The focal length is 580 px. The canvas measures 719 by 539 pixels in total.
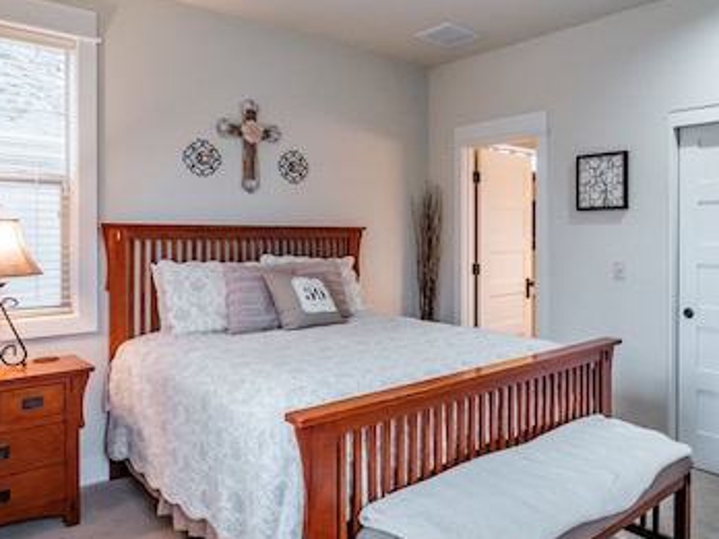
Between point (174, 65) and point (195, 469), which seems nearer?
point (195, 469)

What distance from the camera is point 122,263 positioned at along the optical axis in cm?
348

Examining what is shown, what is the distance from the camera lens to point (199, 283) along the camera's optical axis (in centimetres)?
338

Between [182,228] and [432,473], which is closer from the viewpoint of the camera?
[432,473]

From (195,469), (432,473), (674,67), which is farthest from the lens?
(674,67)

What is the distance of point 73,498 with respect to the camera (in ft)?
9.87

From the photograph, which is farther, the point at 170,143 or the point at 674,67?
the point at 170,143

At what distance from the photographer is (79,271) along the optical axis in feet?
11.3

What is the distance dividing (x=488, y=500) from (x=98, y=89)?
2.99 m

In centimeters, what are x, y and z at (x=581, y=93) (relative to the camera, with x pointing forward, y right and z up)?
(353, 144, 114)

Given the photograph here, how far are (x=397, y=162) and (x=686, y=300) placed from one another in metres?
2.44

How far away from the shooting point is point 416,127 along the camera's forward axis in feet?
15.5

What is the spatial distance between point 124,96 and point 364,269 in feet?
6.29

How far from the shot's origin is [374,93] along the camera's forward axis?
4.47 meters

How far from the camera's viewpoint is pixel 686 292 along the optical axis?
3.08m

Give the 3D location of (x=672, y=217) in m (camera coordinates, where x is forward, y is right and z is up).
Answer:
(3.08, 1.80, 0.29)

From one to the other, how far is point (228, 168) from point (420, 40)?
1576 millimetres

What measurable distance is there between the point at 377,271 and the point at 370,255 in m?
0.14

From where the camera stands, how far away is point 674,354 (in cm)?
313

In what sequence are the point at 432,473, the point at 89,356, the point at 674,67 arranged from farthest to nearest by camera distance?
the point at 89,356, the point at 674,67, the point at 432,473

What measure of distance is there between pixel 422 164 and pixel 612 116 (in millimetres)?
1761

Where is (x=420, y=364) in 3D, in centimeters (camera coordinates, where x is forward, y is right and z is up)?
(236, 26, -38)

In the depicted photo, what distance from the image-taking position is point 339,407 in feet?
5.79
